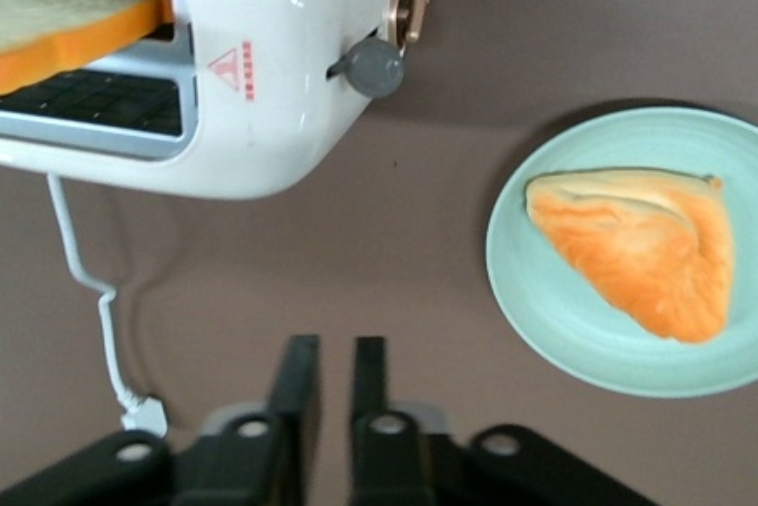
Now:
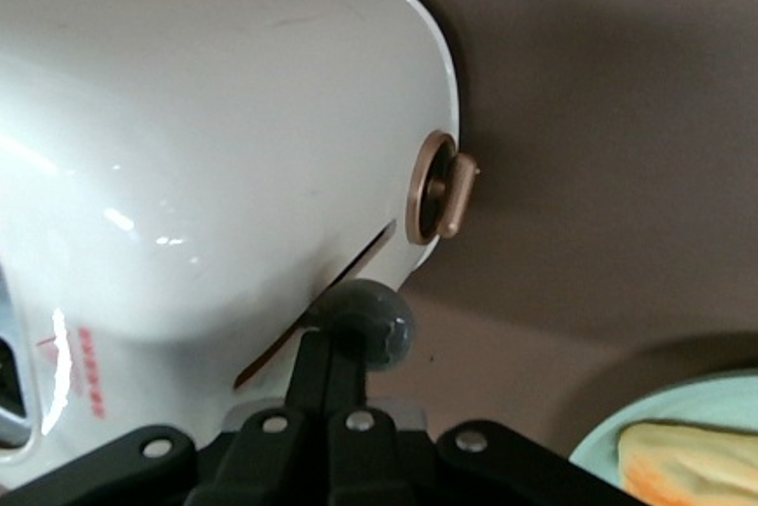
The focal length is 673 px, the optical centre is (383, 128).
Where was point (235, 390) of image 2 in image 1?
[326, 81]
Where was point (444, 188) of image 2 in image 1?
[407, 13]
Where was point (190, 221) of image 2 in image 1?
out of view
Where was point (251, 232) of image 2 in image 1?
out of view
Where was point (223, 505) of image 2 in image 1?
on the gripper
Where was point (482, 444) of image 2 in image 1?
on the gripper
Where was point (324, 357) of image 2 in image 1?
on the gripper
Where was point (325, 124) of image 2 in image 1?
out of view
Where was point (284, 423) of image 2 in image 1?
on the gripper
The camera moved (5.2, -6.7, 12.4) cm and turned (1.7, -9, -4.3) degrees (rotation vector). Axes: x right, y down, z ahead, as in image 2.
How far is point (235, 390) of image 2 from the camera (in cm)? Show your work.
Match in image 1: (326, 81)
Lens distortion: small
Without the rotation = (326, 81) rotated by (-1.7, 9, 4.3) degrees = (435, 101)
Disparity in y = 101 - 390 = -289 px
Pixels from centre = 101 - 128 = -27 px
Depth = (focal length * move down - pixels from centre * move ahead) / disparity = (673 * (-6.7) - (-27) * 12.4) / (-289) = (-4509.1 - (-334.8)) / (-289) = -4174.3 / (-289) = 14.4 cm
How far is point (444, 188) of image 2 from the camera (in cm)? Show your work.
Match in image 1: (407, 13)
Lens distortion: small
Without the rotation = (407, 13) rotated by (-1.7, 9, 4.3) degrees = (522, 38)
Disparity in y = 38 - 188 = -150 px
Pixels from centre = 38 - 128 = -90 px
Depth = (focal length * move down - pixels from centre * move ahead) / disparity = (673 * (-6.7) - (-90) * 12.4) / (-150) = (-4509.1 - (-1116)) / (-150) = -3393.1 / (-150) = 22.6 cm
